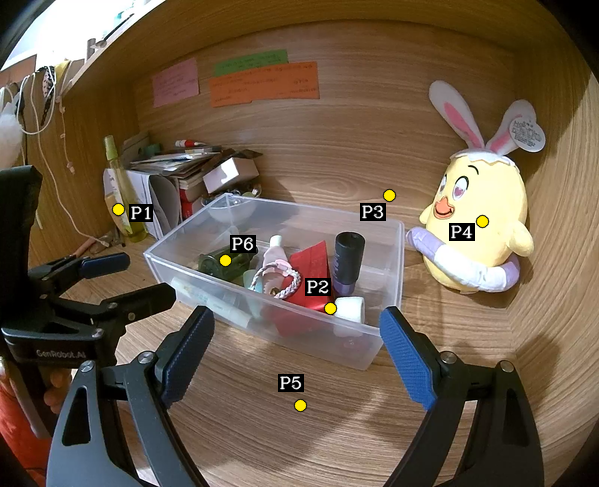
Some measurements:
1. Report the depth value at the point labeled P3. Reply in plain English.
In this image, the depth of the point labeled P3 is roughly 13.9 inches.
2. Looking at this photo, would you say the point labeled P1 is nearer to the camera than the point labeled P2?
No.
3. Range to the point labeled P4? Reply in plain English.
The camera is separated from the point labeled P4 by 7.0 inches.
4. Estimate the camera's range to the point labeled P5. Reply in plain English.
The camera is separated from the point labeled P5 by 6.5 inches.
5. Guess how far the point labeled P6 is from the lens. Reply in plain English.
The point labeled P6 appears at a camera distance of 10.3 inches.
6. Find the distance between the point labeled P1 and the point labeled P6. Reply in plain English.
The straight-line distance between the point labeled P1 and the point labeled P6 is 12.3 inches.
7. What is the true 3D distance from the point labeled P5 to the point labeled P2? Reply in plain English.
Measured point to point, the point labeled P5 and the point labeled P2 are 3.7 inches apart.
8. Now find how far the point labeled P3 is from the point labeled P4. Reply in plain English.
Taking depth into account, the point labeled P4 and the point labeled P3 are 7.4 inches apart.
